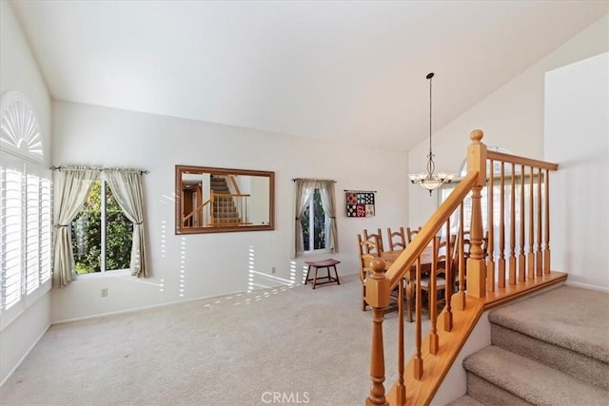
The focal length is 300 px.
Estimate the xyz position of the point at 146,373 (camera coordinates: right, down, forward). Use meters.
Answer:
(-1.40, 1.50, 2.62)

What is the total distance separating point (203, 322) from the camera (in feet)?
12.3

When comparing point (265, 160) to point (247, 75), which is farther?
point (265, 160)

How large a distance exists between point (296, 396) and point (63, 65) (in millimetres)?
4213

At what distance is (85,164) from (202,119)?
66.9 inches

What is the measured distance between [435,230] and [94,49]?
3892 mm

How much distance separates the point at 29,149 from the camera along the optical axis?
2.98 m

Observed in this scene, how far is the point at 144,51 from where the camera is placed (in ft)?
11.0

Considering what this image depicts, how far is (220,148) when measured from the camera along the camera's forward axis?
486 cm

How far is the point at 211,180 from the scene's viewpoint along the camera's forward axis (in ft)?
15.8

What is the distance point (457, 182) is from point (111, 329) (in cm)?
642

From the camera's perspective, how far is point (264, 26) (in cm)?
329

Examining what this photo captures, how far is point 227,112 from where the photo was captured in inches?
183

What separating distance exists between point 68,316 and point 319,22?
479 centimetres

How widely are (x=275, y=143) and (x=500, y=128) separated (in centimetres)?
419

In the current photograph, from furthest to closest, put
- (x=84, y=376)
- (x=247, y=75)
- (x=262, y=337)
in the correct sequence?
(x=247, y=75) → (x=262, y=337) → (x=84, y=376)

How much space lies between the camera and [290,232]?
550 cm

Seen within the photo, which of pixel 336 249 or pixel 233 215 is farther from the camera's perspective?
pixel 336 249

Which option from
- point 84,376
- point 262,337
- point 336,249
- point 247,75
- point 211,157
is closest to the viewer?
point 84,376

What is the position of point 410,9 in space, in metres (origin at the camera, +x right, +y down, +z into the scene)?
(1.25, -2.27, 3.48)

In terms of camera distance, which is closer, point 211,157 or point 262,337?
point 262,337

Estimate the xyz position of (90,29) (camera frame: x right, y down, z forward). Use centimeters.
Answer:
(-218, -177, 302)

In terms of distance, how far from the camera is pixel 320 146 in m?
5.89
